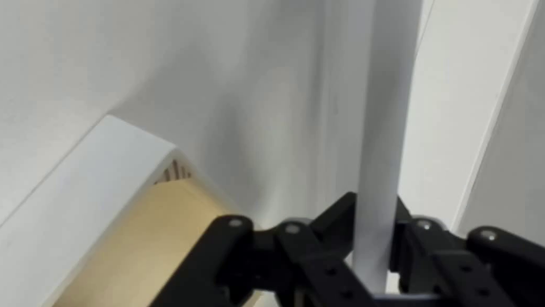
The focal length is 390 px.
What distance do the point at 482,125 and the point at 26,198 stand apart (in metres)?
0.415

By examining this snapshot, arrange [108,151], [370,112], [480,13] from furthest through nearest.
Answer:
[480,13]
[108,151]
[370,112]

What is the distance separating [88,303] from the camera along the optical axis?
0.228 metres

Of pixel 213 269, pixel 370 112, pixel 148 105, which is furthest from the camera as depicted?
pixel 148 105

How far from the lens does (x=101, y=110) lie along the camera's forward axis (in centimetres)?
20.3

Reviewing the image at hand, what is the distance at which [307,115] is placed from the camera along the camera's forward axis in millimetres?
335

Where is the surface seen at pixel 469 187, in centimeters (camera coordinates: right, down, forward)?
(21.8, 3.8, 41.5)

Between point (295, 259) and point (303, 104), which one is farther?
point (303, 104)

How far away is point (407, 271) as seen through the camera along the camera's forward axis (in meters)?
0.126

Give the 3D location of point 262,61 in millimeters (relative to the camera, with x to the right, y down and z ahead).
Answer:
(-7, -65, 276)

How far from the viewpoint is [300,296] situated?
102 millimetres

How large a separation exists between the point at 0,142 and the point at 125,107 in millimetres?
58

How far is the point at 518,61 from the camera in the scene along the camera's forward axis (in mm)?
396

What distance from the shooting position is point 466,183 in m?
0.416

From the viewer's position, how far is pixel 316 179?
379mm

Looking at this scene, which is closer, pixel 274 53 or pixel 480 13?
pixel 274 53

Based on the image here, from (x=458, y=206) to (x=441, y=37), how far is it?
192 millimetres

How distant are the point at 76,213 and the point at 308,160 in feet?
0.734

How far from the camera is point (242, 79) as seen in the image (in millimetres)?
268

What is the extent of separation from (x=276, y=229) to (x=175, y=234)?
15.8 centimetres

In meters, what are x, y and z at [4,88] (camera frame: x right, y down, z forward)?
(-0.112, -0.027, 0.170)

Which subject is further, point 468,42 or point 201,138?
point 468,42

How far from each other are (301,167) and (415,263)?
23.8 cm
